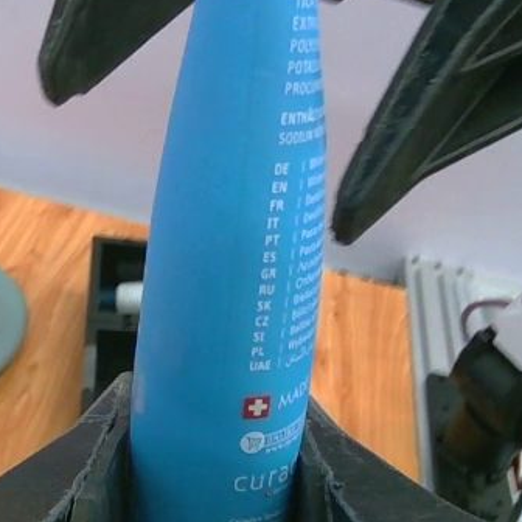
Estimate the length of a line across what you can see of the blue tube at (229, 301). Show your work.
Real size ~ 2.3 cm
Opposite edges: (143, 293), (318, 311)
Size in pixels = sqrt((318 - 143)**2 + (311 - 293)**2) = 176 px
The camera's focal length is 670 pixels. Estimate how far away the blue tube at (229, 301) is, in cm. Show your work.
Distance = focal length * real size / size in pixels = 670 * 2.3 / 176 = 8.8 cm
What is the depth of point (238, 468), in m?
0.092
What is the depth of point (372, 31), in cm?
70.5
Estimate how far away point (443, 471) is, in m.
0.606
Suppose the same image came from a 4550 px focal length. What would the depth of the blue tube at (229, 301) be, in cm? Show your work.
Distance = focal length * real size / size in pixels = 4550 * 2.3 / 176 = 59.5 cm
